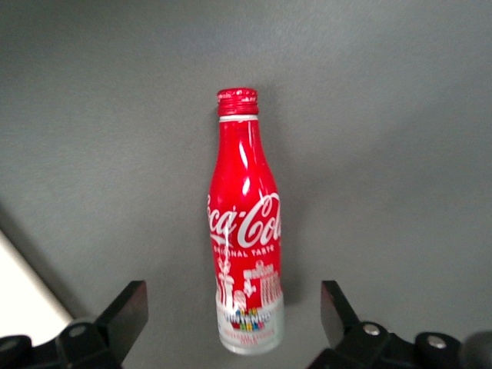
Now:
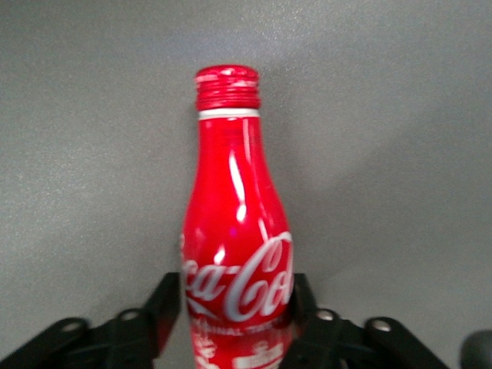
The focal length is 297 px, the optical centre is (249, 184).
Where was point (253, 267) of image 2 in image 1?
[253, 213]
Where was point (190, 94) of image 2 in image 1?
[211, 103]
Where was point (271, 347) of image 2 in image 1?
[266, 265]
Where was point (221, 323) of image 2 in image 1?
[233, 248]
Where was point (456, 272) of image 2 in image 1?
[400, 228]
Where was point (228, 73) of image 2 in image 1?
[238, 93]
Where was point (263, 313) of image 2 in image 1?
[260, 242]
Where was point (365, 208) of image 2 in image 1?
[333, 182]
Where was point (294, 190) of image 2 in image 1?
[283, 168]
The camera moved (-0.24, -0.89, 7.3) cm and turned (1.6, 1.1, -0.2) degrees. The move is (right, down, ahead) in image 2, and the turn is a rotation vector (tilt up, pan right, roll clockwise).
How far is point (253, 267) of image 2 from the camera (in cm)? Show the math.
Match in image 1: (253, 213)
Lens distortion: small
With the camera's turn undone = (253, 213) rotated by (-1.6, -1.1, 0.2) degrees = (247, 221)
Parallax in y = 221 - 267 = -46 px
Pixels from centre = 221 - 184 = 37 px
Depth = (focal length × move down - pixels from centre × move ahead) / parallax = (297 × (-0.89) - 37 × 7.3) / (-46) = (-264.33 - 270.1) / (-46) = -534.43 / (-46) = 11.6 cm
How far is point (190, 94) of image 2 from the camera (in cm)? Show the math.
Match in image 1: (211, 103)
Lens distortion: small
With the camera's turn undone = (211, 103) rotated by (-1.6, -1.1, 0.2) degrees = (206, 112)
Parallax in y = 112 - 94 = 18 px
Pixels from centre = 112 - 184 = -72 px
Depth = (focal length × move down - pixels from centre × move ahead) / parallax = (297 × (-0.89) - (-72) × 7.3) / 18 = (-264.33 - (-525.6)) / 18 = 261.27 / 18 = 14.5 cm
